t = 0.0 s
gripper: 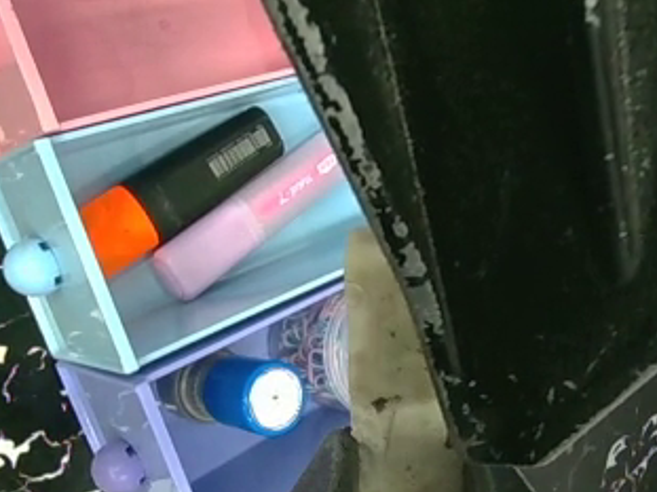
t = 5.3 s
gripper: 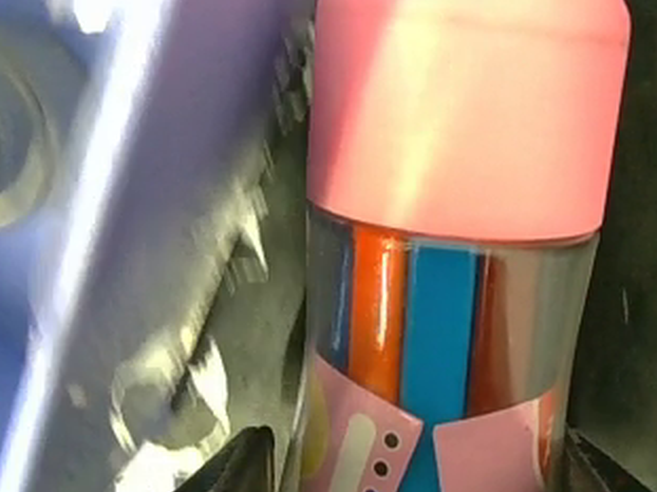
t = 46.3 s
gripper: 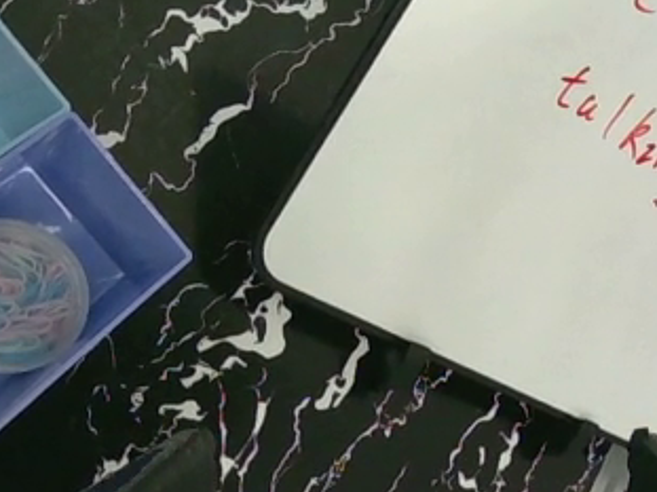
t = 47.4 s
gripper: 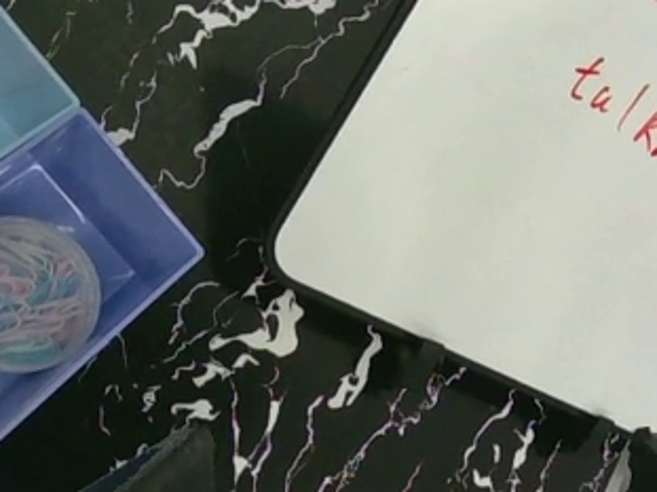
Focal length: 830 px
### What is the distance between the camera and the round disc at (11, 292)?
roughly 0.337 metres

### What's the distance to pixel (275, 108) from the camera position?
roughly 0.471 metres

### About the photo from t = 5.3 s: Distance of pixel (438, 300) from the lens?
roughly 0.106 metres

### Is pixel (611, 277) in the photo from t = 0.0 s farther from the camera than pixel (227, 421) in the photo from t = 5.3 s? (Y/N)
N

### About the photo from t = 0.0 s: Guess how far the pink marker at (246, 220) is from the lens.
roughly 0.350 metres

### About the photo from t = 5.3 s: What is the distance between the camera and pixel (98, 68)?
roughly 0.149 metres

